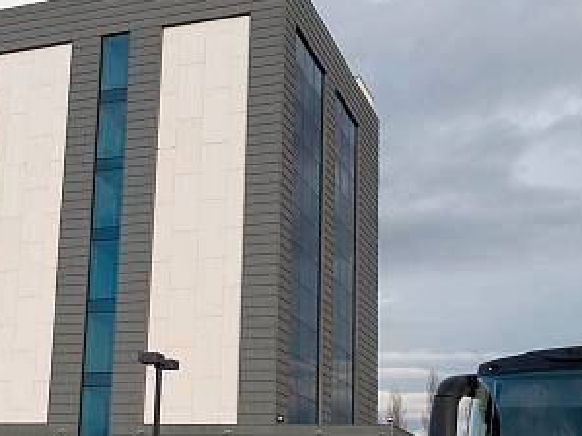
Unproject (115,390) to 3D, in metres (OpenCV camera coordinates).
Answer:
(-7.70, 7.54, 41.52)

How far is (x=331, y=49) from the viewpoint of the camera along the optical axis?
52791mm

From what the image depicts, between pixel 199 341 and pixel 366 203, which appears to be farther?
pixel 366 203

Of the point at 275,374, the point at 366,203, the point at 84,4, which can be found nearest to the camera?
the point at 275,374

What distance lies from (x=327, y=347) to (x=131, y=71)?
16.5 meters

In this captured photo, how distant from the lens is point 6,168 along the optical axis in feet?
151

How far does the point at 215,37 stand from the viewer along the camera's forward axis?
148 feet

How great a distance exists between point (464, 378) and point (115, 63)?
4079cm

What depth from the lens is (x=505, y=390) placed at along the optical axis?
7.56m

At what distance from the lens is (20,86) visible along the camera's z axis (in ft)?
155

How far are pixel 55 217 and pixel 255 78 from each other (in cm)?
1121

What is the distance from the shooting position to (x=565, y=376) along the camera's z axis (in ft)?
24.4

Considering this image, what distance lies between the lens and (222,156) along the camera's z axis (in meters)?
43.3

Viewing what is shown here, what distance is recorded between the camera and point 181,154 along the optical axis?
43865 millimetres

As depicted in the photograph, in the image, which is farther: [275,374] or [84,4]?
[84,4]

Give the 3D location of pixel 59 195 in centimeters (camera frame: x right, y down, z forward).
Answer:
(-1090, -108, 4495)

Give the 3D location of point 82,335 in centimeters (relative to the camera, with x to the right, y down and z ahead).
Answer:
(-938, 526, 4260)

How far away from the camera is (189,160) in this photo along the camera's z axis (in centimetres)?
4369

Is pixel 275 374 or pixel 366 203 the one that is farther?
pixel 366 203

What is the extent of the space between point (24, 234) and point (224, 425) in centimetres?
1365

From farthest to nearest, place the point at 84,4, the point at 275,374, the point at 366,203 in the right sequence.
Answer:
the point at 366,203
the point at 84,4
the point at 275,374

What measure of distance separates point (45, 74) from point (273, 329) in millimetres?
17621

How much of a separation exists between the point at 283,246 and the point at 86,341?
985 centimetres
